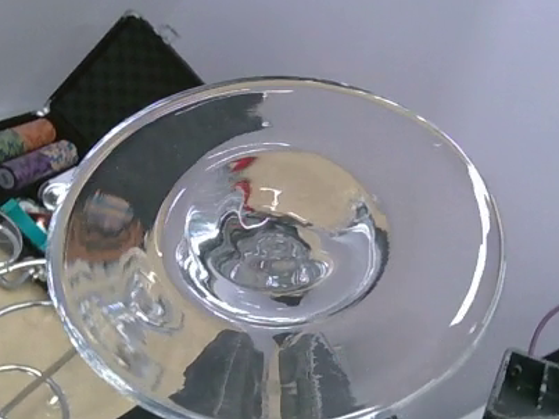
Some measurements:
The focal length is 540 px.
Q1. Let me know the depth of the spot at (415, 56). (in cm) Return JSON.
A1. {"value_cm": 84.7}

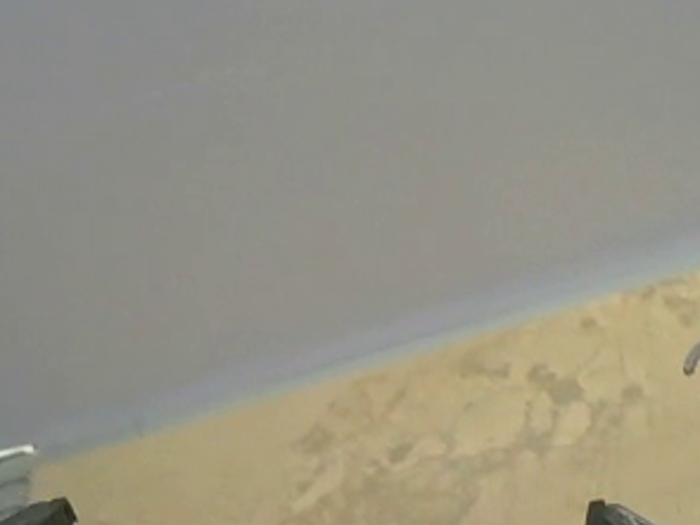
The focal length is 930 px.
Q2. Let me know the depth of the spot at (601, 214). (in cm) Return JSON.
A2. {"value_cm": 72.9}

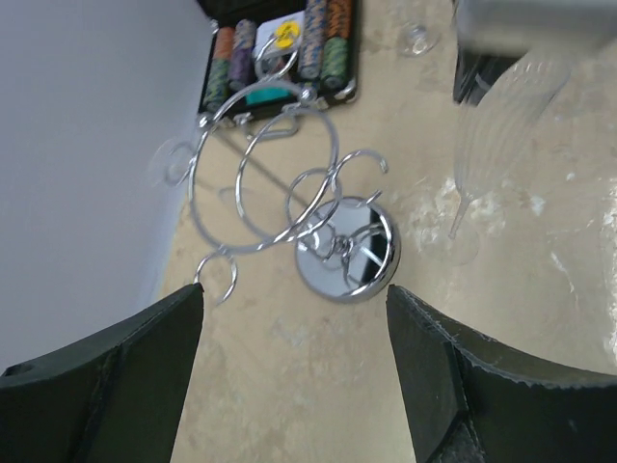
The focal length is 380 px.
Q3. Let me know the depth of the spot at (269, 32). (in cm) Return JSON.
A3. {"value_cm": 66.3}

